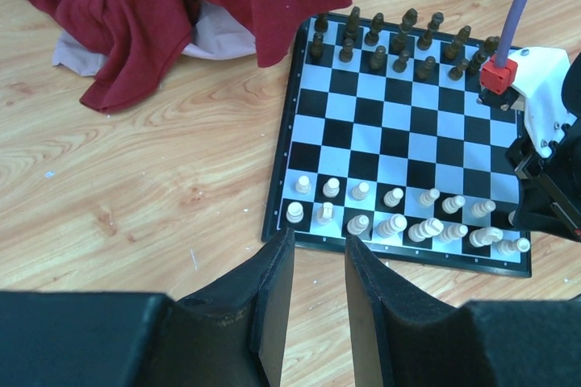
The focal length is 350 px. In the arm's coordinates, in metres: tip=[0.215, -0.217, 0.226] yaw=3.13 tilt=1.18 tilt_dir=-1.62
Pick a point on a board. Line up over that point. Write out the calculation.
Board: at (388, 129)
Going straight down, the gripper lands at: (300, 277)
Gap right in the picture ≈ 0.089 m
Gap up in the picture ≈ 0.161 m
Picture right, in the arm's axes = (cos(yaw), sin(yaw)) = (cos(3.13), sin(3.13)) = (-1.000, 0.012)
Picture up, in the arm's axes = (-sin(yaw), cos(yaw)) = (-0.012, -1.000)
Move = gap right × picture right + gap up × picture up = 0.089 × (-1.000, 0.012) + 0.161 × (-0.012, -1.000) = (-0.091, -0.160) m
Target = tip + move = (0.215, -0.217) + (-0.091, -0.160) = (0.124, -0.377) m
Length of the move = √((-0.091)² + (-0.160)²) = 0.184 m
Lined up to begin with (within 0.02 m)? 0.184 ≥ 0.02, so no
